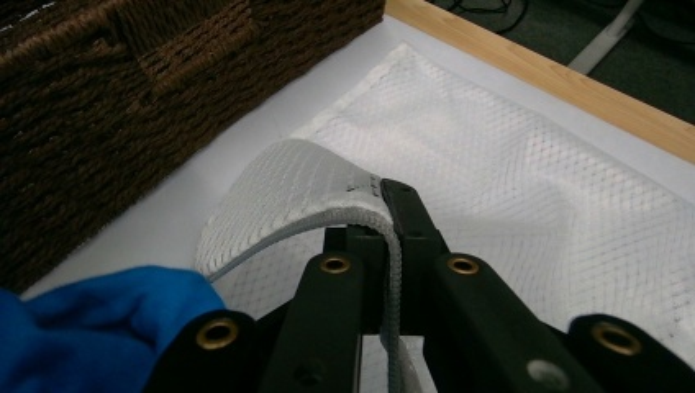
Query: What's the depth of point column 615, row 81 in this frame?
Result: 1253 millimetres
Query: Where along the depth axis is point column 72, row 95, counting from the camera?
Result: 176 millimetres
Query: Of point column 530, row 23 and point column 404, row 64, which one is farther from the camera?
Result: point column 530, row 23
